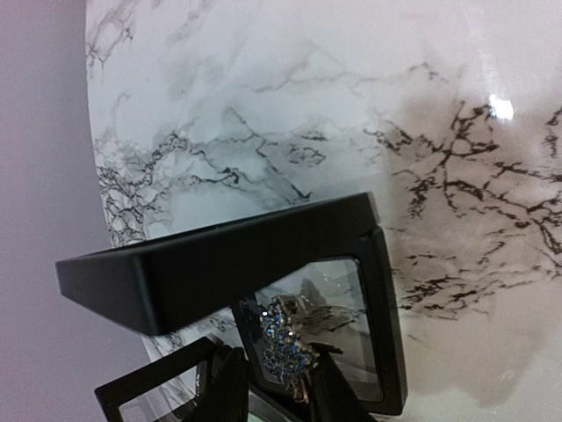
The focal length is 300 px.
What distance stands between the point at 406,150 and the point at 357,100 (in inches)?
0.82

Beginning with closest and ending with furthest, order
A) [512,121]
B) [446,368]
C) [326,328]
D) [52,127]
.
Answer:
[512,121], [446,368], [326,328], [52,127]

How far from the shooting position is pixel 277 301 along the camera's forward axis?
0.353 feet

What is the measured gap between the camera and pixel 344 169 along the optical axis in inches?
3.60

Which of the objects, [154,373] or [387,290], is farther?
[154,373]

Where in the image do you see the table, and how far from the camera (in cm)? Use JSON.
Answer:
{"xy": [350, 106], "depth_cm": 8.6}

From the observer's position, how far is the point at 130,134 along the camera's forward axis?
0.17 m

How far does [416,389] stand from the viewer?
0.09 meters

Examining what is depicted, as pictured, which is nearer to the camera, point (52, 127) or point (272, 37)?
point (272, 37)

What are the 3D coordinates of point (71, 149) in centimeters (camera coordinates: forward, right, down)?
(23.9, -20.0, -5.5)

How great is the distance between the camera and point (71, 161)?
0.784 ft

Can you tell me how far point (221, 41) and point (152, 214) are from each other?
0.348 feet

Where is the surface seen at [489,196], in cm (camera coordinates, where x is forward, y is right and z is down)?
(6.6, 5.6, -0.3)

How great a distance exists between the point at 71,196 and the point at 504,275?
311 mm

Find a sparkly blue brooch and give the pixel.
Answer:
[284, 338]

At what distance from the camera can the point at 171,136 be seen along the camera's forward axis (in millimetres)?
142

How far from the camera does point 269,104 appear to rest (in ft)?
0.34

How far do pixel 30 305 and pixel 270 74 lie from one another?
26.8 cm

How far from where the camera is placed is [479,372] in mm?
72
